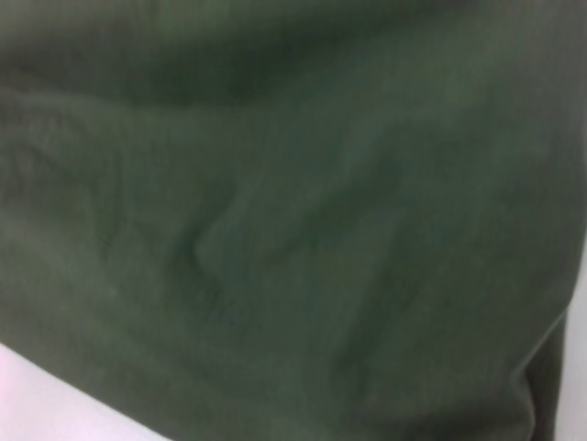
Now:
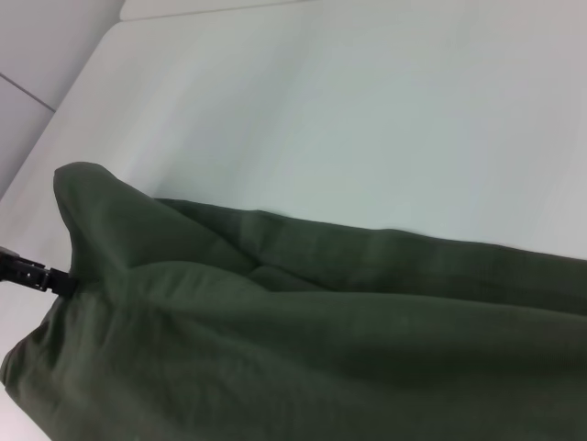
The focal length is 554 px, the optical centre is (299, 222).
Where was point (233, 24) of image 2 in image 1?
out of view
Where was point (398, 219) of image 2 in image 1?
out of view
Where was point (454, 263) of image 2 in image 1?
out of view
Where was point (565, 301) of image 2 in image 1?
out of view
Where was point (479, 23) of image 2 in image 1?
out of view
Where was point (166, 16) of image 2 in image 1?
out of view
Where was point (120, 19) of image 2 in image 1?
out of view
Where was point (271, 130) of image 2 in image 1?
out of view
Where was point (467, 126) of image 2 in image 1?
out of view
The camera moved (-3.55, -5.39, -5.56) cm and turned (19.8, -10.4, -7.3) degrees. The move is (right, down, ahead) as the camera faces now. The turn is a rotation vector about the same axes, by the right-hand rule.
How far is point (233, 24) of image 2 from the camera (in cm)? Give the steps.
Match in image 1: out of view, so can't triangulate
Depth by eye ≈ 60.3 cm
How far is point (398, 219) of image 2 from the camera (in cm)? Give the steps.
Match in image 1: out of view, so can't triangulate
Depth by eye ≈ 35.9 cm
